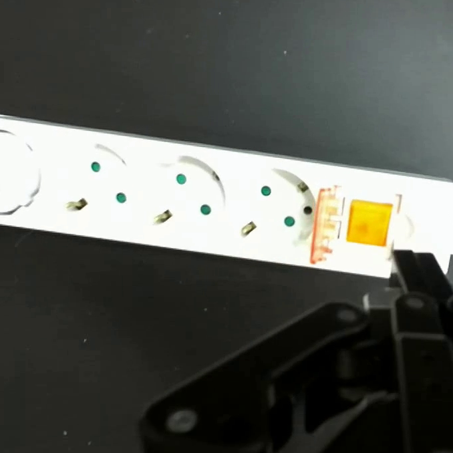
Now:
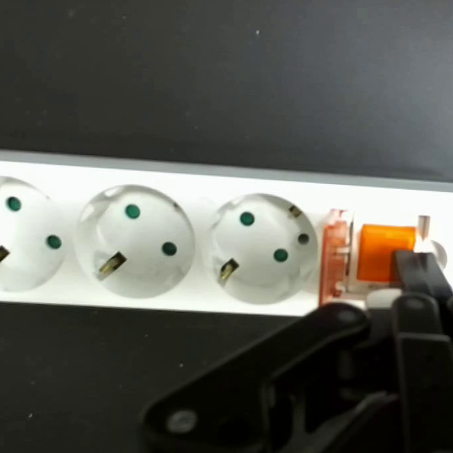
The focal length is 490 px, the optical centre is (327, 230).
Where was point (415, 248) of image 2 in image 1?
[391, 222]
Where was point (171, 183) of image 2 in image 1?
[215, 157]
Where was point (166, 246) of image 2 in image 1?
[203, 207]
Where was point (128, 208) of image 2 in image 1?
[178, 176]
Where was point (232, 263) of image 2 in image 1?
[252, 224]
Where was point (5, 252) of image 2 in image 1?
[85, 203]
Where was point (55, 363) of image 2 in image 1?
[108, 298]
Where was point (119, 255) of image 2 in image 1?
[167, 212]
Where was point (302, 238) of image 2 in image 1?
[307, 209]
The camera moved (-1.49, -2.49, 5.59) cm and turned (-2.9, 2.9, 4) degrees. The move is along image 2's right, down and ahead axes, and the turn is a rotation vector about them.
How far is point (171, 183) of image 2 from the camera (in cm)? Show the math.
Same point in image 1: (215, 157)
Lens distortion: small
With the camera's turn undone = (215, 157) rotated by (2.9, -2.9, -4) degrees = (182, 139)
Disparity in y = 139 - 183 = -44 px
Pixels from centre = 139 - 230 = -91 px
Depth = (focal length * move down - pixels from centre * move ahead) / disparity = (490 * (-2.49) - (-91) * 5.59) / (-44) = (-1220.1 - (-508.69)) / (-44) = -711.41 / (-44) = 16.2 cm
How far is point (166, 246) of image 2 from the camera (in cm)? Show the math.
Same point in image 1: (203, 207)
Lens distortion: small
With the camera's turn undone = (203, 207) rotated by (2.9, -2.9, -4) degrees = (174, 191)
Disparity in y = 191 - 246 = -55 px
Pixels from centre = 191 - 230 = -39 px
Depth = (focal length * move down - pixels from centre * move ahead) / disparity = (490 * (-2.49) - (-39) * 5.59) / (-55) = (-1220.1 - (-218.01)) / (-55) = -1002.09 / (-55) = 18.2 cm
